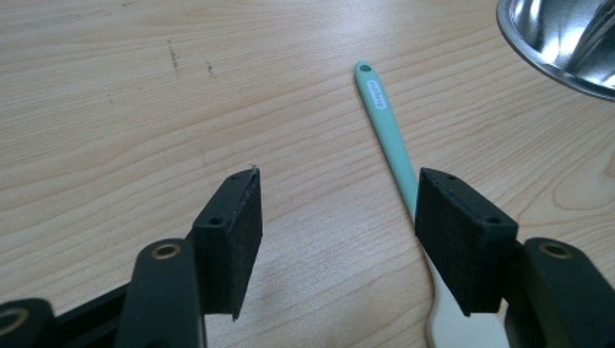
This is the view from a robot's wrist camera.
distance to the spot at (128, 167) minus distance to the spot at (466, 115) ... -3 cm.
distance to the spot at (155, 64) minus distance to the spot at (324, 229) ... 5 cm.
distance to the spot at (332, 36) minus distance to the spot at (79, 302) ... 9 cm.
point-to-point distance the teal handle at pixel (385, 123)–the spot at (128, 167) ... 15 cm.
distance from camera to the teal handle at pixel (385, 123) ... 18 cm.
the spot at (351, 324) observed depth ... 14 cm.
